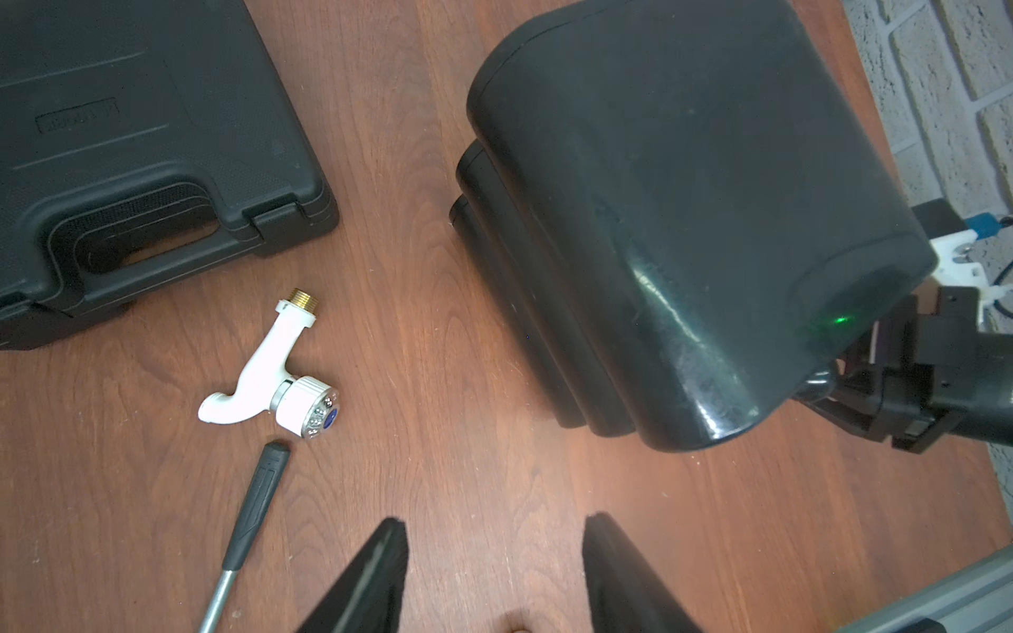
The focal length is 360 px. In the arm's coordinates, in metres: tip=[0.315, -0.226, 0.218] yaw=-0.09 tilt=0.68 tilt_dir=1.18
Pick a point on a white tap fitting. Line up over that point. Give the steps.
White tap fitting: pixel (300, 401)
Spot straight below the gripper: (442, 433)
Error right in the picture ≈ -0.101 m
Error up in the picture ≈ 0.027 m
Picture right, in the arm's axes = (cos(yaw), sin(yaw)) = (cos(-0.09), sin(-0.09)) = (0.996, -0.090)
Picture up, in the arm's axes = (-sin(yaw), cos(yaw)) = (0.090, 0.996)
Move = error right × picture right + error up × picture up = -0.101 × (0.996, -0.090) + 0.027 × (0.090, 0.996) = (-0.098, 0.036) m
New position = tip + move = (0.315, -0.226) + (-0.098, 0.036) = (0.217, -0.190) m
Length of the move = √((-0.098)² + 0.036²) = 0.104 m
Lined up to begin with (within 0.02 m)? 0.104 ≥ 0.02, so no
